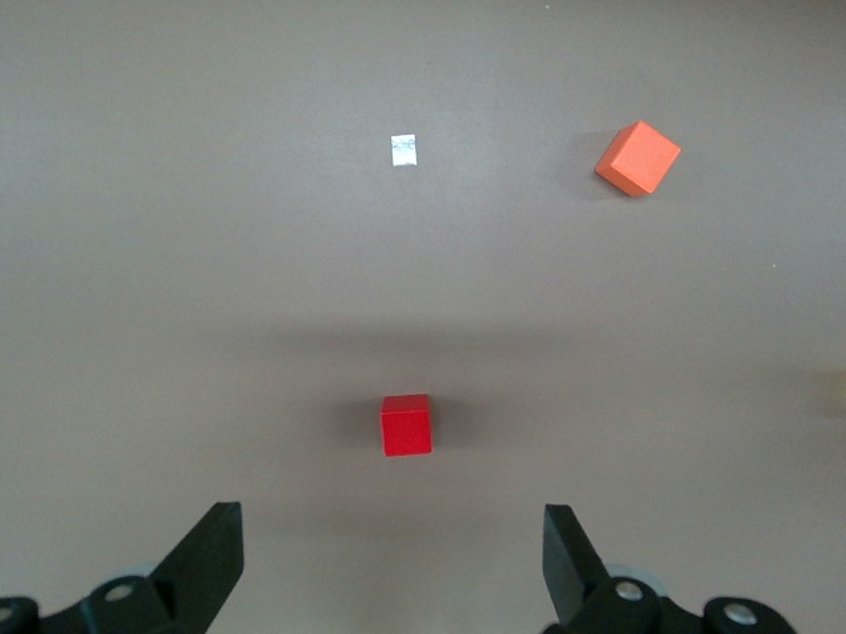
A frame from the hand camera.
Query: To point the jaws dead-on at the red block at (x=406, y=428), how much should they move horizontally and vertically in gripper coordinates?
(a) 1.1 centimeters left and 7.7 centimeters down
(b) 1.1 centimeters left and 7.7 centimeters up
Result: (a) 1.1 centimeters left and 7.7 centimeters down
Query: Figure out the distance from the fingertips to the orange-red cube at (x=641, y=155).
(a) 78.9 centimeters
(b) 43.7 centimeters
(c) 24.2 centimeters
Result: (b) 43.7 centimeters
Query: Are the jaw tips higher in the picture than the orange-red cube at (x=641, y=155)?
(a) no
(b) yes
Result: (a) no
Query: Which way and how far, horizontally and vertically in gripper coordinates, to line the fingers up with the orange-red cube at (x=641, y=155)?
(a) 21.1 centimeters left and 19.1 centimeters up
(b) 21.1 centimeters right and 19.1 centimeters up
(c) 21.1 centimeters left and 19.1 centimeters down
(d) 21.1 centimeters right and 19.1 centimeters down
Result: (b) 21.1 centimeters right and 19.1 centimeters up
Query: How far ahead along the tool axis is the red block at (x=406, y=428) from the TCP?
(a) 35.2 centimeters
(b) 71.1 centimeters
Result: (a) 35.2 centimeters
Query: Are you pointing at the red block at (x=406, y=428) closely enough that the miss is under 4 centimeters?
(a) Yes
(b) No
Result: (b) No
